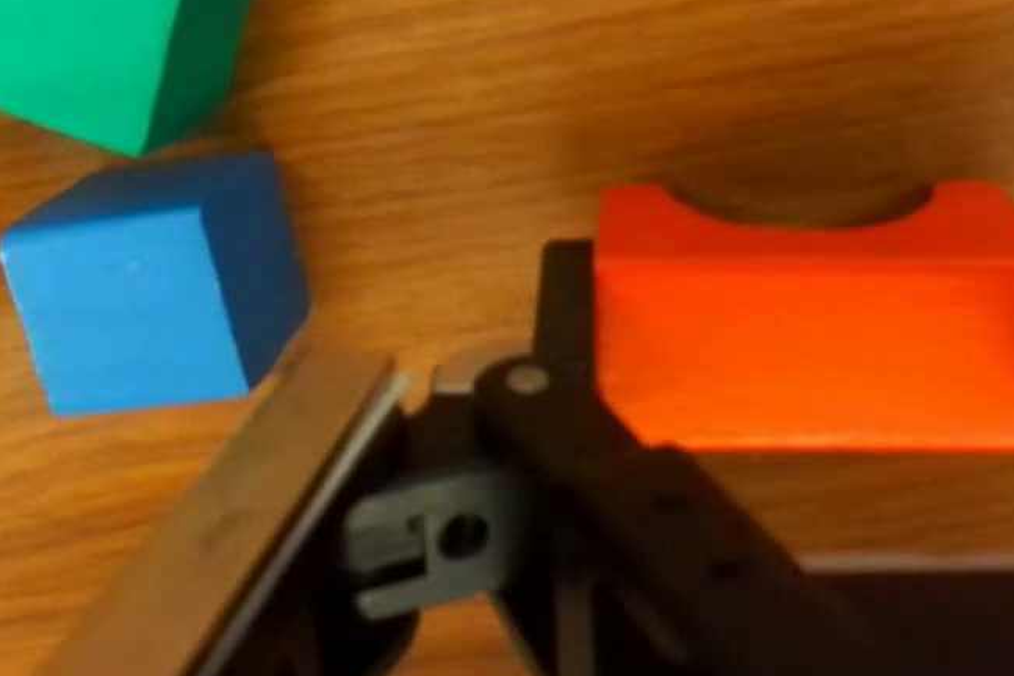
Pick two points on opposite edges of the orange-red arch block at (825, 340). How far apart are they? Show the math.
Actual size ≈ 3.0 cm
Endpoints: (825, 229), (825, 451)
Apparent size = 451 - 229 = 222 px
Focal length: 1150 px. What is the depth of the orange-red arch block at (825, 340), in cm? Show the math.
Distance from the camera = focal length * actual size / apparent size = 1150 * 3.0 / 222 = 15.5 cm
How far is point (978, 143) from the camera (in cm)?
17.8
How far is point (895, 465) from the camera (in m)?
0.198
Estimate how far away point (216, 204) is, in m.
0.164
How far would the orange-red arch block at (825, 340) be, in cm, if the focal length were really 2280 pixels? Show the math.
Distance from the camera = focal length * actual size / apparent size = 2280 * 3.0 / 222 = 30.8 cm
